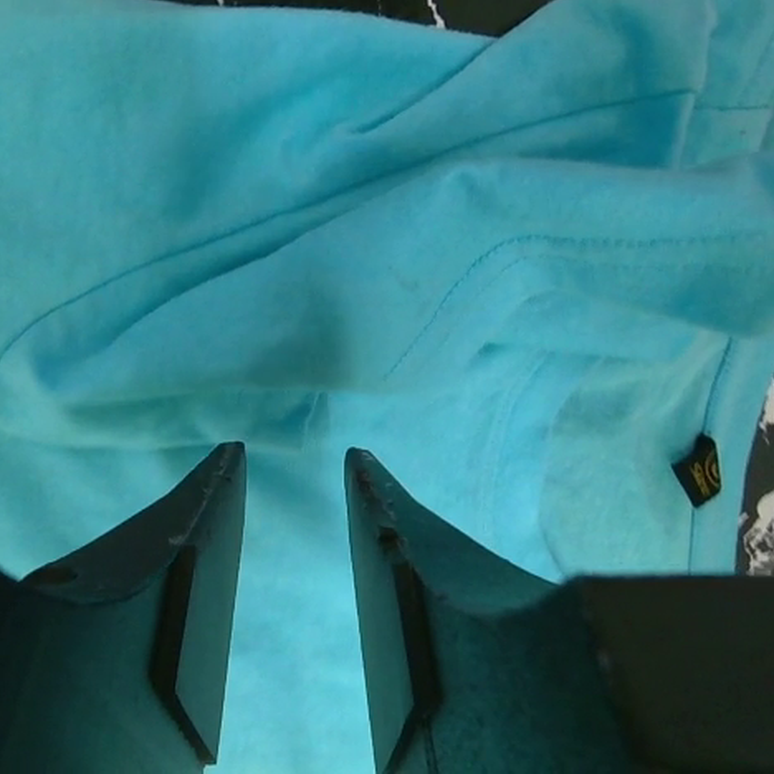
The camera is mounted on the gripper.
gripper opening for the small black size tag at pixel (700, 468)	1.4 centimeters
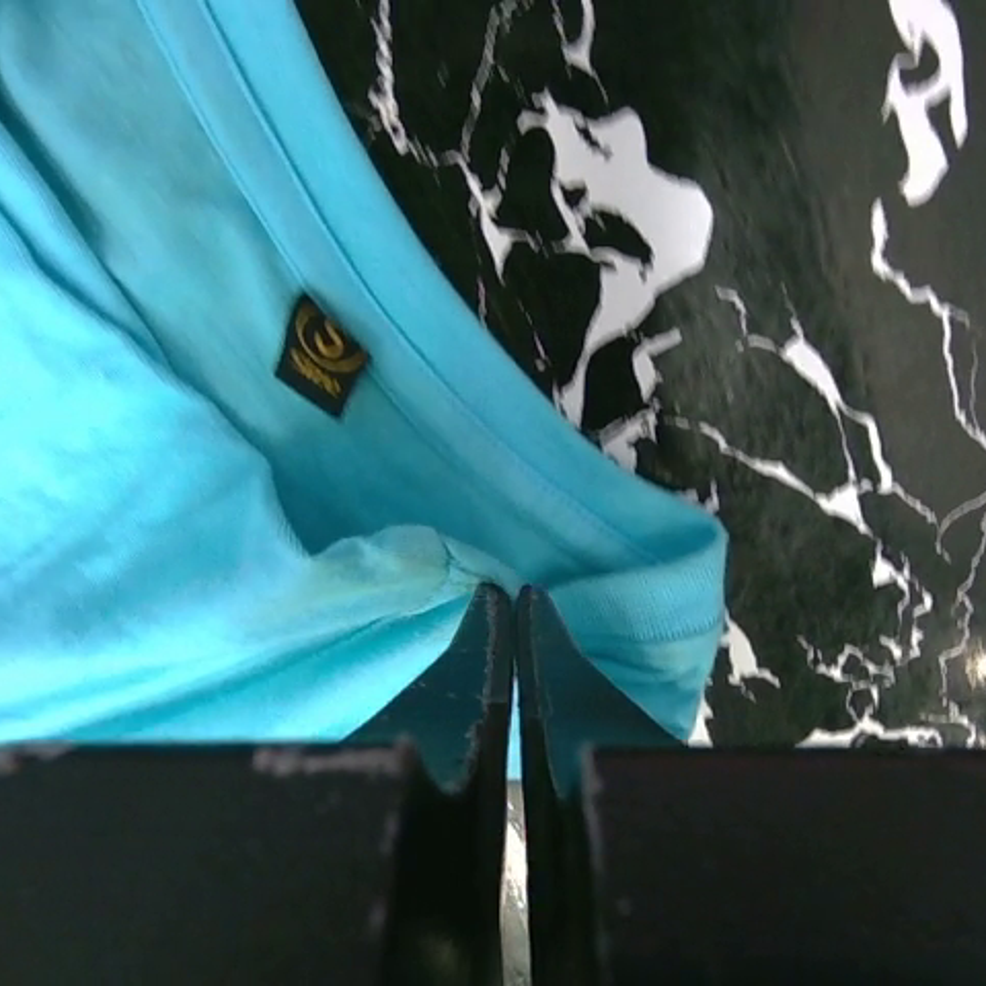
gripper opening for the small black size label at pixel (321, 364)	1.5 centimeters
